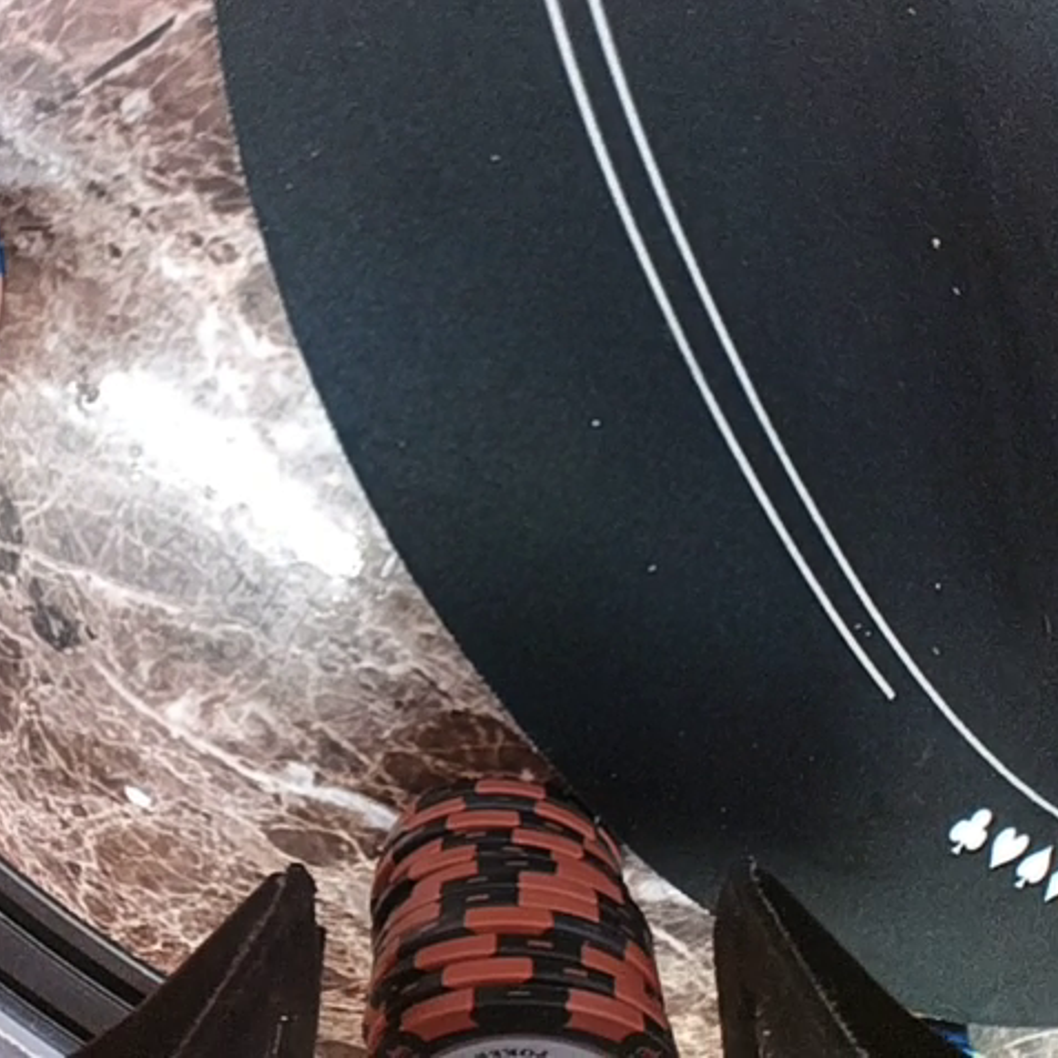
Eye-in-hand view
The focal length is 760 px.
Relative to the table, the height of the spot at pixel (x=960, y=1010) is 0.0 inches.
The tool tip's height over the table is 0.8 inches.
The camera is 3.9 inches above the table.
